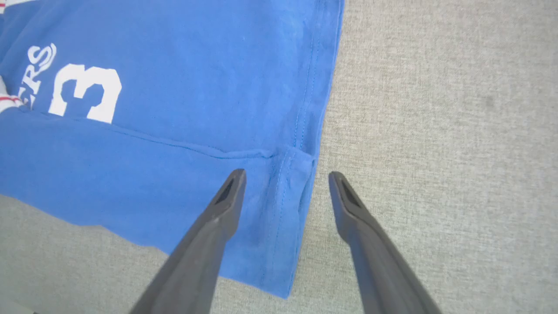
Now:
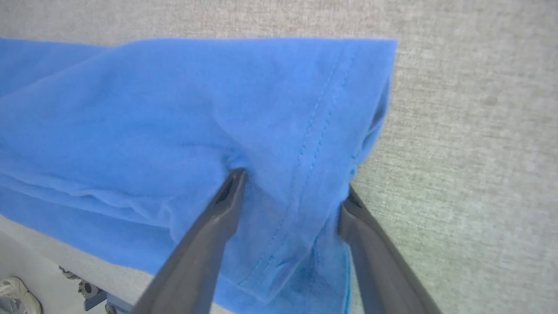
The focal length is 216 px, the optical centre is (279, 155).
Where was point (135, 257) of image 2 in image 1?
hidden
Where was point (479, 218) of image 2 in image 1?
[398, 246]
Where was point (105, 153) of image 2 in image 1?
[131, 213]
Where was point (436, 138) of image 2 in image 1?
[364, 195]
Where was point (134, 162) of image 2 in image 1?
[157, 219]
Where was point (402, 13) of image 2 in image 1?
[337, 123]
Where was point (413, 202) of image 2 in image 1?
hidden
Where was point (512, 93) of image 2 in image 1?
[403, 168]
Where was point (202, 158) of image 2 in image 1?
hidden
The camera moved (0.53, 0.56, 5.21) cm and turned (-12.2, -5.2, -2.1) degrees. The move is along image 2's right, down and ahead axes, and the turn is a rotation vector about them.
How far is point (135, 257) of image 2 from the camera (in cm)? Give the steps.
Same point in image 1: hidden, so can't triangulate
Depth ≈ 13.2 cm
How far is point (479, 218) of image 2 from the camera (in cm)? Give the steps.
Same point in image 1: (398, 246)
Lens distortion: too large to triangulate
Depth ≈ 8.3 cm
